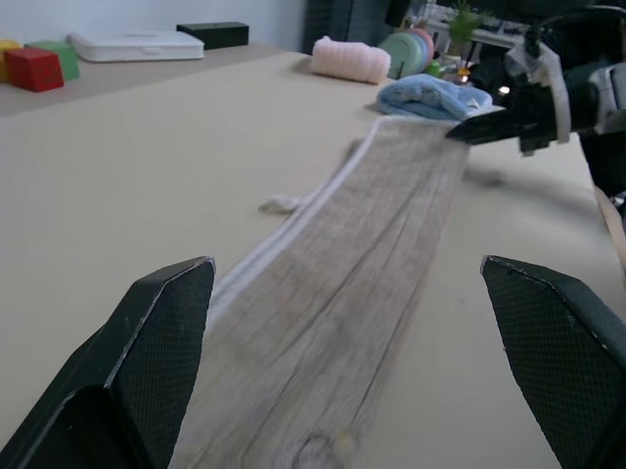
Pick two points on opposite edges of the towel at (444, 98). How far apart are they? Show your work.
Actual size: about 16.3 cm
Edges: (381, 90), (491, 104)
Size in pixels = sqrt((491 - 381)^2 + (104 - 90)^2) = 111 px
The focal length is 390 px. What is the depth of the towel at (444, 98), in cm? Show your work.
Depth = focal length * actual size / size in pixels = 390 * 16.3 / 111 = 57.3 cm
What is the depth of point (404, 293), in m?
0.24
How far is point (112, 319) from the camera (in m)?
0.07
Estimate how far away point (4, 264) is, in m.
0.22
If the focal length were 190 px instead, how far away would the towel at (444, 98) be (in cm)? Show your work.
Depth = focal length * actual size / size in pixels = 190 * 16.3 / 111 = 27.9 cm
